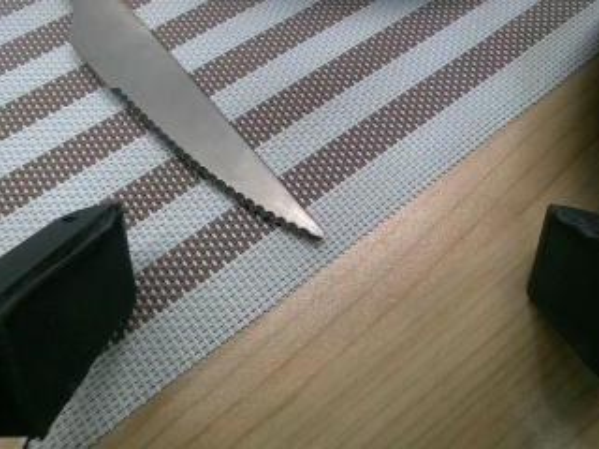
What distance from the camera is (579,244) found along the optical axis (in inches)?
2.77

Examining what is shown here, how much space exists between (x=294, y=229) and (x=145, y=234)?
1.46 inches

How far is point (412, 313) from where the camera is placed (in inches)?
3.68

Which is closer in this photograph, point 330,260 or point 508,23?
point 330,260

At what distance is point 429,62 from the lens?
123 mm

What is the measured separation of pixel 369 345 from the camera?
0.298 ft

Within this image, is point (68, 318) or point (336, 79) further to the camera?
point (336, 79)

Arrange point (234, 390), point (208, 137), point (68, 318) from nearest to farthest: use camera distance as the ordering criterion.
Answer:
point (68, 318) < point (234, 390) < point (208, 137)

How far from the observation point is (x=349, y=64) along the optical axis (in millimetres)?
122

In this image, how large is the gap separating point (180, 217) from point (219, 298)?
0.077ft

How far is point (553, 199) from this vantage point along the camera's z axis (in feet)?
0.34

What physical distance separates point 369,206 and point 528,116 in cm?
5.6

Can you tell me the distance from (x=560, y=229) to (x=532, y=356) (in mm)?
32

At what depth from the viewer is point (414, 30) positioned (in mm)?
128

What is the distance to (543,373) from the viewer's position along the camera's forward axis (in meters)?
0.09

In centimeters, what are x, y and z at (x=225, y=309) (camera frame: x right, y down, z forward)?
(-1.7, 2.0, 9.4)

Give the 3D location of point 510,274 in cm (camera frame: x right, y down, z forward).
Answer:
(5.1, 1.2, 9.7)

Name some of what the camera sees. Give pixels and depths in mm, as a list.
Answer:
- placemat [394,85]: 119 mm
- serrated knife [189,120]: 113 mm
